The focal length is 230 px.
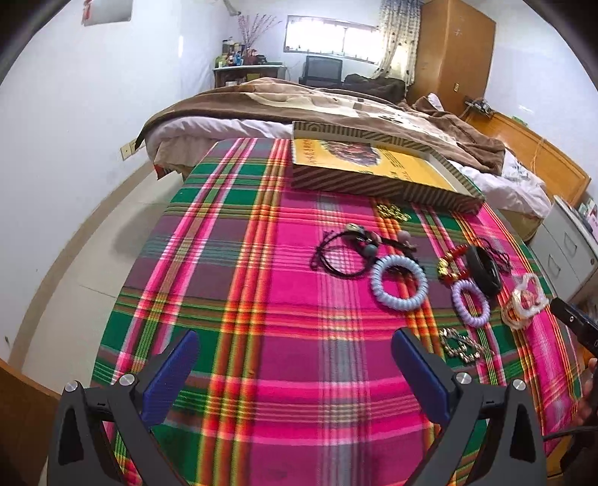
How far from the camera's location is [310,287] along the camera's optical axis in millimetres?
183

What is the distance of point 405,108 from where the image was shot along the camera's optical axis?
5.454 ft

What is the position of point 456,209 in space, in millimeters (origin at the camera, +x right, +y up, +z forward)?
(252, 58, 309)

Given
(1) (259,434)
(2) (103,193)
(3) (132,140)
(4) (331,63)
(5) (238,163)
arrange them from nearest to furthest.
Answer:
1. (1) (259,434)
2. (5) (238,163)
3. (2) (103,193)
4. (3) (132,140)
5. (4) (331,63)

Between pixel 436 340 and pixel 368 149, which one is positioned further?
pixel 368 149

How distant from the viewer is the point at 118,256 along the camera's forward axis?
823 mm

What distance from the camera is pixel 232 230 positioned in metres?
0.225

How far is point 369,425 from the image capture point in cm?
10.6

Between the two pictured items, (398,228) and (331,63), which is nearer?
(398,228)

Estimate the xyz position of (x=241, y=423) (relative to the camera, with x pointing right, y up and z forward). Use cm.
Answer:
(-3.4, -10.5, 10.2)

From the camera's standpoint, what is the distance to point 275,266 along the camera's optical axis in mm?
196

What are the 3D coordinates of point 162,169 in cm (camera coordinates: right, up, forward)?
(-53.3, 29.8, 76.7)

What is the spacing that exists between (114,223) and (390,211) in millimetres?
1334

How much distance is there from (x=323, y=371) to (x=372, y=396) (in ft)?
0.125

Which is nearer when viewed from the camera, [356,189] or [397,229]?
[397,229]

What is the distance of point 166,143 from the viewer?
64.6 cm

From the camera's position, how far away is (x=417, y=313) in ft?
0.563

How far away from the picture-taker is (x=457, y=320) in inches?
6.59

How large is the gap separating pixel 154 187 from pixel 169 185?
0.105 m

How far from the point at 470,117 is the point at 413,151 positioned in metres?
2.004

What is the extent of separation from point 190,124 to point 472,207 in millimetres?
777

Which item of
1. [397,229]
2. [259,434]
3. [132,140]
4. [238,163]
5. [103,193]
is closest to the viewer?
[259,434]
